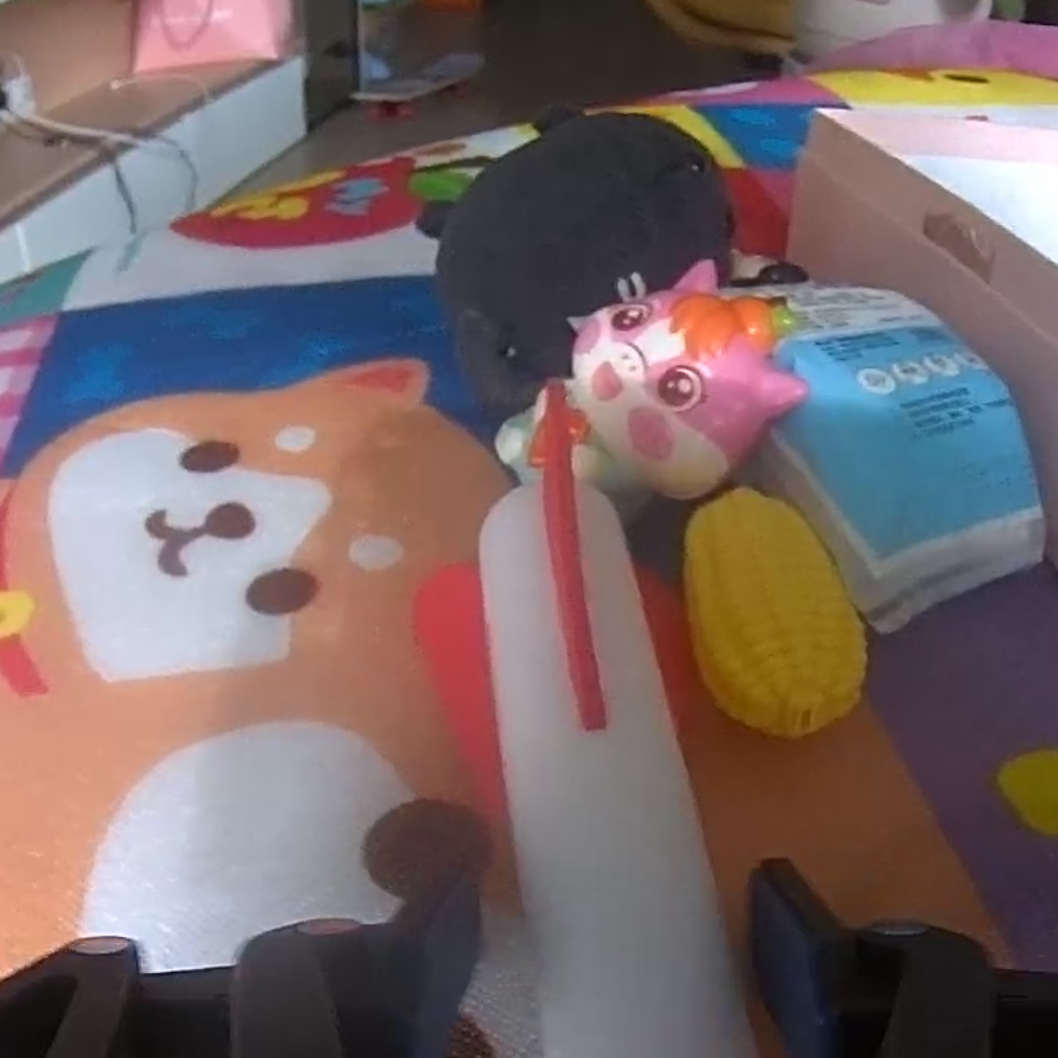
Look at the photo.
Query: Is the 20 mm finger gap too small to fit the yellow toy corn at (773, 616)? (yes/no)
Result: yes
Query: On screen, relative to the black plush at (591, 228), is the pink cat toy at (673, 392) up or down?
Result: down
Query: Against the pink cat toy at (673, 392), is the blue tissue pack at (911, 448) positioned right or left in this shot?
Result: right
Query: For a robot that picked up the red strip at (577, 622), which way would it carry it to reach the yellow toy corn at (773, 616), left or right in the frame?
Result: right
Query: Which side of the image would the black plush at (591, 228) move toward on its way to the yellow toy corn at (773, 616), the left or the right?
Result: right
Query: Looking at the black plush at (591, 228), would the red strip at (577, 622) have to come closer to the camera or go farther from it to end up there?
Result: farther
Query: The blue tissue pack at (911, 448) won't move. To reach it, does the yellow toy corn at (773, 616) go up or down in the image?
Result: up
